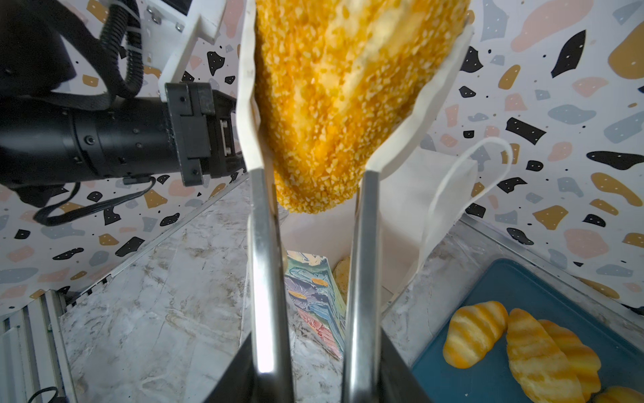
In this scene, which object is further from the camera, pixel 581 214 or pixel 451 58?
pixel 581 214

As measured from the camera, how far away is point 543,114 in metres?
0.34

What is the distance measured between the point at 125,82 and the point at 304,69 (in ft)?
0.51

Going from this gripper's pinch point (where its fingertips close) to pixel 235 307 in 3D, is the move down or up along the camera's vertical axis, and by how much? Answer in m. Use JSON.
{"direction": "down", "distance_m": 0.142}

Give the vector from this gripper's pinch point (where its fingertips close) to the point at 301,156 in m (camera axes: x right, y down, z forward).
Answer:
(-0.005, -0.067, 0.001)

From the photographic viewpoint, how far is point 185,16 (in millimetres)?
165

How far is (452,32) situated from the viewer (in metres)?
0.08

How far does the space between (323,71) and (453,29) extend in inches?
1.86

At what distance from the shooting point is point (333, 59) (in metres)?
0.08

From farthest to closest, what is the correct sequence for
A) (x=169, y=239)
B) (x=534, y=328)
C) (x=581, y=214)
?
(x=169, y=239), (x=581, y=214), (x=534, y=328)

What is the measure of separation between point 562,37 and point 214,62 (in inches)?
22.93

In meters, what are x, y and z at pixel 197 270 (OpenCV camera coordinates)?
(-0.251, 0.140, 0.477)

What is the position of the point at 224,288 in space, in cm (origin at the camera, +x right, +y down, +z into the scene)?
(-18.5, 16.7, 45.2)

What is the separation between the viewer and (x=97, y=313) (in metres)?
0.44

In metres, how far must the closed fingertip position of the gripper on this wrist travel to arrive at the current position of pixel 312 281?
0.14

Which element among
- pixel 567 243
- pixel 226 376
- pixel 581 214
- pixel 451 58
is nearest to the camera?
pixel 226 376

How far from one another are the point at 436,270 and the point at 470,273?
0.208 ft

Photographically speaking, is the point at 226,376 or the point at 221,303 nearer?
the point at 226,376

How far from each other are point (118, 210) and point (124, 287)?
15.6cm

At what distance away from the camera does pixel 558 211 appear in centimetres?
40.2

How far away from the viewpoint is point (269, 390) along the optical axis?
0.06 m

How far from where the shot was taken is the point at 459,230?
1.610 feet

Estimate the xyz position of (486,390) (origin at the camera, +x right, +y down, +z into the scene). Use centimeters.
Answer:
(25.1, 26.3, 33.3)

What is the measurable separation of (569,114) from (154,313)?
0.75 m

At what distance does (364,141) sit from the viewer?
0.09m

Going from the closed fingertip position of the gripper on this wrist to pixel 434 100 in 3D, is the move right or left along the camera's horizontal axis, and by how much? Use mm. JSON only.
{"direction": "right", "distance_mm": 45}

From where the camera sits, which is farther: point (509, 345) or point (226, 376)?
point (509, 345)
